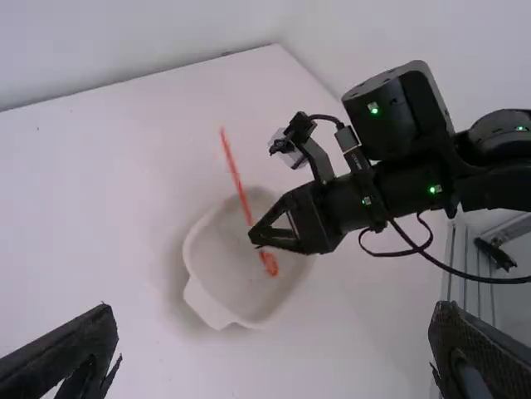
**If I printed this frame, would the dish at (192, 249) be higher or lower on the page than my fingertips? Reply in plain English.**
In the frame, the dish at (192, 249) appears higher than the fingertips.

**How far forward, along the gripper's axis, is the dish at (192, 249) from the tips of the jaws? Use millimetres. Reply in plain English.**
In the gripper's forward direction, the gap from the tips to the dish at (192, 249) measures 245 mm.

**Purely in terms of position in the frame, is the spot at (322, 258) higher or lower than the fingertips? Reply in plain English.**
The spot at (322, 258) is higher in the frame.

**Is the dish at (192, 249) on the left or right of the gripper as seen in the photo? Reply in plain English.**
Relative to the end effector, the dish at (192, 249) falls on the left.

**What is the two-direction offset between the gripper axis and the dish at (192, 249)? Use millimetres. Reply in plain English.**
To center the dish at (192, 249) on the tool axis, the gripper moves 94 mm left and 143 mm down.

